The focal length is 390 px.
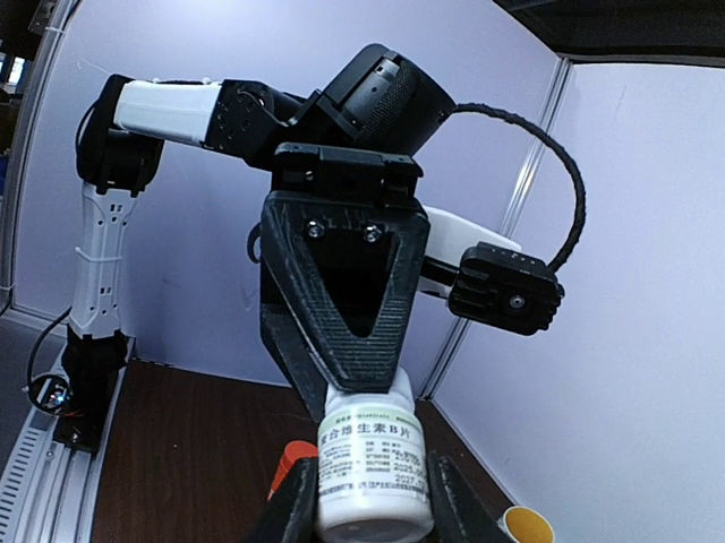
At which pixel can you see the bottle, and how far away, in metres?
(367, 454), 0.081 metres

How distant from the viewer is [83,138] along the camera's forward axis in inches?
13.04

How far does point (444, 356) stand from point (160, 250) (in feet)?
2.322

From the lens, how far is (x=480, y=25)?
68.5cm

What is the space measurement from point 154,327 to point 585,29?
11.401 ft

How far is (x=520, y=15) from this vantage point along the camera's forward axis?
2665mm

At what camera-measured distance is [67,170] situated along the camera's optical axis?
1.686ft

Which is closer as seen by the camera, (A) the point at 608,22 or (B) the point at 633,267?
(B) the point at 633,267

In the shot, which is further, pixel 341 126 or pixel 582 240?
pixel 582 240

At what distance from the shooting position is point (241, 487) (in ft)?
1.527

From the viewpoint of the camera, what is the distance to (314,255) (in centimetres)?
14.2

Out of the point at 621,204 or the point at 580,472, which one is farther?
the point at 621,204

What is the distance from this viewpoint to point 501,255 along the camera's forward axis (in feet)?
0.586

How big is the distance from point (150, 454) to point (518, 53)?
41.01 inches

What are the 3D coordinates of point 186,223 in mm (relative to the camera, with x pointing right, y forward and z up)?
(-329, 641, 82)

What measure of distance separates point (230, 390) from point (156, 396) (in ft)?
0.485

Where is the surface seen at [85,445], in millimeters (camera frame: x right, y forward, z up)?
(-379, 381, -237)

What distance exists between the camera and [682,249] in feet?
1.642
